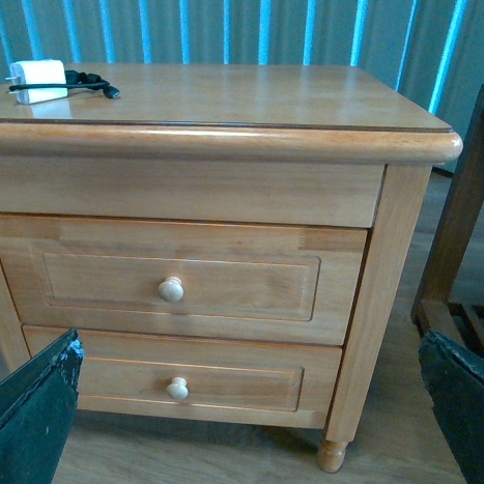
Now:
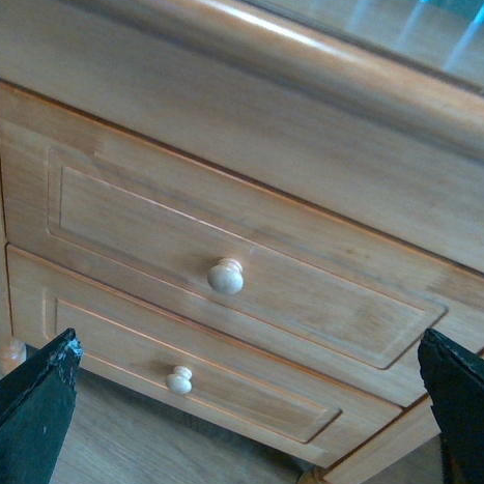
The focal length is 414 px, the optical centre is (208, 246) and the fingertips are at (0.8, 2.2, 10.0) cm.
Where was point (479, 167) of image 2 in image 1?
[278, 163]
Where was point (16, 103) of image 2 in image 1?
[2, 223]
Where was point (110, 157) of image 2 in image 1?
[70, 236]
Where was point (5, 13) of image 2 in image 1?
out of view
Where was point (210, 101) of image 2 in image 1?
[115, 181]
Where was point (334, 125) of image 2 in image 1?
[189, 170]
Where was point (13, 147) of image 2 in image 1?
[9, 252]
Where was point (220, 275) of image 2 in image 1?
[165, 289]
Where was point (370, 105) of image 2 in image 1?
[197, 152]
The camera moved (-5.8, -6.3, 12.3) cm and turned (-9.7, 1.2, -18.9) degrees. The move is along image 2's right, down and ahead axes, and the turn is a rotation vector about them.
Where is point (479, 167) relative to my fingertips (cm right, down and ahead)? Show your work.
Same point in image 1: (278, 163)
Lens distortion: small
With the camera's turn undone = (278, 163) rotated by (9.7, -1.2, 18.9) degrees = (308, 116)
Disparity in x = 308 - 479 = -171 px
Pixels from centre = 308 - 208 = 100 px
Depth = (focal length * move right - pixels from centre * move ahead) / disparity = (414 * (-5.8) - 100 * 12.3) / (-171) = (-2401.2 - 1230) / (-171) = -3631.2 / (-171) = 21.2 cm
Right of the camera = (x - centre x) * depth / focal length = (479 - 208) * 21.2 / 414 = 13.9 cm
Down from the camera = (y - centre y) * depth / focal length = (167 - 246) * 21.2 / 414 = -4.0 cm
Offset = (right, down, depth) - fingertips = (13.9, -4.0, 21.2) - (0.8, 2.2, 10.0) = (13.1, -6.2, 11.2) cm
Between the fingers? no
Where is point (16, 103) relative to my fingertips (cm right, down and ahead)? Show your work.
Same point in image 1: (2, 223)
Lens distortion: small
With the camera's turn undone = (2, 223) rotated by (9.7, -1.2, 18.9) degrees = (14, 81)
Disparity in y = 81 - 103 = -22 px
Pixels from centre = 81 - 246 = -165 px
Depth = (focal length * move down - pixels from centre * move ahead) / disparity = (414 * (-6.3) - (-165) * 12.3) / (-22) = (-2608.2 - (-2029.5)) / (-22) = -578.7 / (-22) = 26.3 cm
Right of the camera ≈ -12.4 cm
Down from the camera ≈ -9.2 cm
Offset = (right, down, depth) - fingertips = (-12.4, -9.2, 26.3) - (0.8, 2.2, 10.0) = (-13.2, -11.4, 16.3) cm
Between the fingers? no
